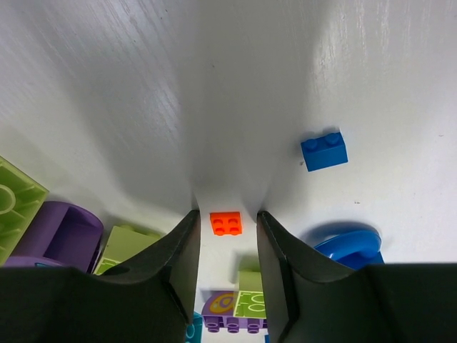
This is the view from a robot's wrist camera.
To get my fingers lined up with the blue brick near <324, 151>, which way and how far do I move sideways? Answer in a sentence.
The lateral shift required before the jaws line up with the blue brick near <324, 151> is 3.7cm to the right.

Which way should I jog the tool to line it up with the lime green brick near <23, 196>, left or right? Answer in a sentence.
With the gripper as reference, the lime green brick near <23, 196> sits to the left.

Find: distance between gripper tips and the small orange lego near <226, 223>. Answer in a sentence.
The small orange lego near <226, 223> sits 0.5cm from the gripper's fingertips.

